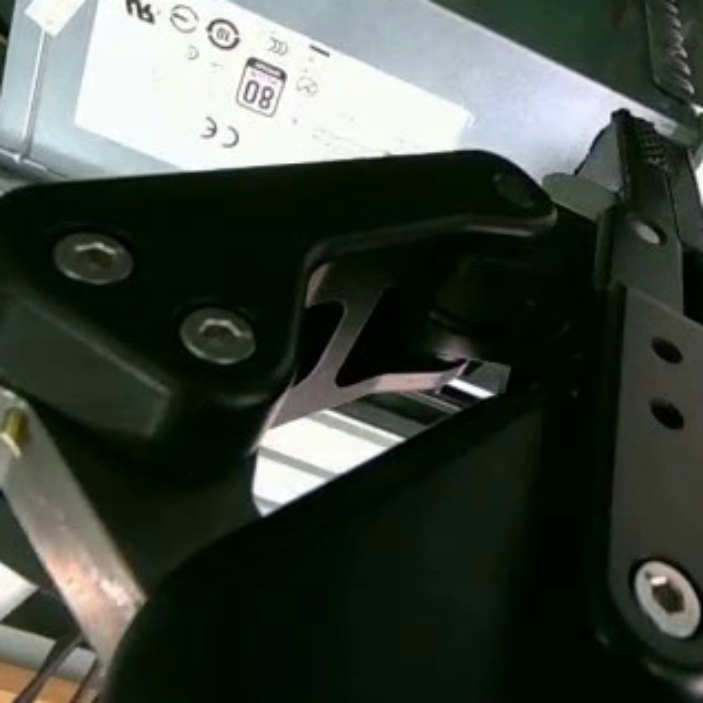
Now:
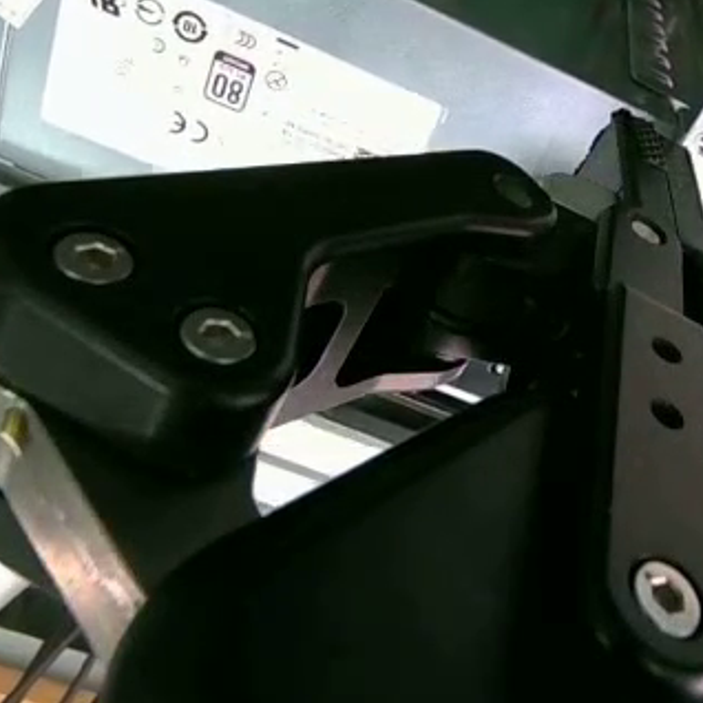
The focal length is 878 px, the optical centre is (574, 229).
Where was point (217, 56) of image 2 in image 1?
[249, 62]
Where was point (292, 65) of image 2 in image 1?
[323, 71]
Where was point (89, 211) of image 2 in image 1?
on the gripper
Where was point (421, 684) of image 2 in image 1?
on the gripper
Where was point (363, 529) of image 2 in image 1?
on the gripper
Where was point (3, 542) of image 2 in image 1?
on the gripper
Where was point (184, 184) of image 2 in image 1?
on the gripper
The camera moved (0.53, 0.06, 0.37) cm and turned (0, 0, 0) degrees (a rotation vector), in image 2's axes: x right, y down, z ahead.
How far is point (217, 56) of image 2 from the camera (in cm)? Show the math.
Match in image 1: (249, 62)
Lens distortion: small
With the camera's turn undone = (249, 62) rotated by (0, 0, 0) degrees = (249, 62)
Disparity in x = 249 - 217 = 32 px
Pixels from centre = 249 - 574 = -325 px
Depth = (focal length * move right - pixels from centre * move ahead) / disparity = (878 * 0.53 - (-325) * 0.37) / 32 = (465.34 - (-120.25)) / 32 = 585.59 / 32 = 18.3 cm
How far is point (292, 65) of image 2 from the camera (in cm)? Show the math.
Match in image 1: (323, 71)
Lens distortion: small
With the camera's turn undone = (323, 71) rotated by (0, 0, 0) degrees = (323, 71)
Disparity in x = 323 - 292 = 31 px
Pixels from centre = 323 - 574 = -251 px
Depth = (focal length * move right - pixels from centre * move ahead) / disparity = (878 * 0.53 - (-251) * 0.37) / 31 = (465.34 - (-92.87)) / 31 = 558.21 / 31 = 18.0 cm
